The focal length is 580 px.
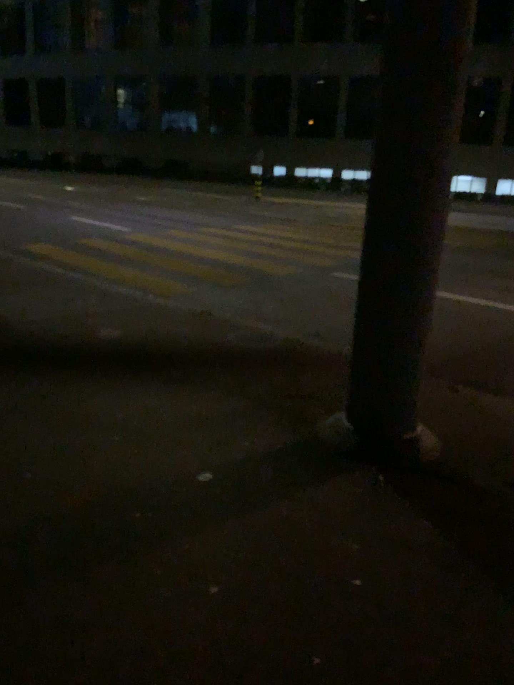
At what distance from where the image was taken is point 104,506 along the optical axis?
254 cm

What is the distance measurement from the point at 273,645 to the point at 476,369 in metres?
3.54

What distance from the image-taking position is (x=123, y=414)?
138 inches

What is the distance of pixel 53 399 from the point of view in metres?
3.69

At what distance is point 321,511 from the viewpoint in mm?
2559

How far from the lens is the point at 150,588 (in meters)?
2.05

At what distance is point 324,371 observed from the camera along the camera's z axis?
14.3 ft

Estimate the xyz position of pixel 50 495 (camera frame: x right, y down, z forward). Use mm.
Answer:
(-925, 722, 2600)

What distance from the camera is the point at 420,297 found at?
113 inches

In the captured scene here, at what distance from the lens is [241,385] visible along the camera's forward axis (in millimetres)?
4023

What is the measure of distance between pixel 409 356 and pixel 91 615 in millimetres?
1894

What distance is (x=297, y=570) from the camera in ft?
7.14

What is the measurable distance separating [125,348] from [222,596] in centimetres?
297

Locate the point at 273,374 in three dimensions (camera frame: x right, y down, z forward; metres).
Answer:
(0.13, 0.29, 4.25)

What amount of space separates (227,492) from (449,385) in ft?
7.57

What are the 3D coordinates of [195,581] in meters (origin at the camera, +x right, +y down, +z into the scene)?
(-0.22, 0.89, 2.10)

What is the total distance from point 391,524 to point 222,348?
2590 mm

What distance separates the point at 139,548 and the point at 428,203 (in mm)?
1988
